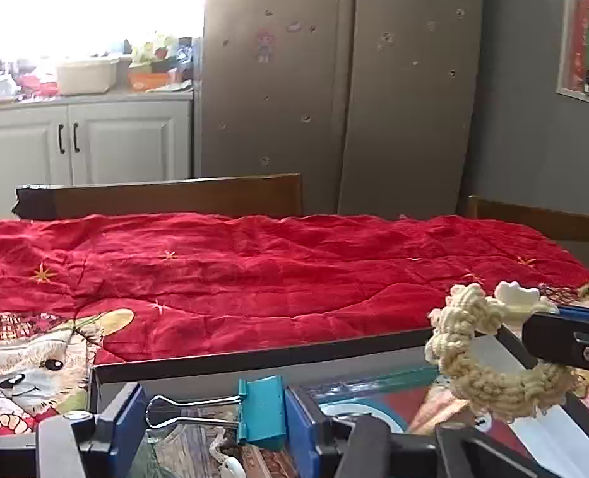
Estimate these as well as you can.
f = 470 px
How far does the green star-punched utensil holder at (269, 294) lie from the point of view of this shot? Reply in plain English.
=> No green star-punched utensil holder in view, so I can't say.
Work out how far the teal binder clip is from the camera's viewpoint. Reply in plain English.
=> It's 15 cm away.
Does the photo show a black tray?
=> Yes
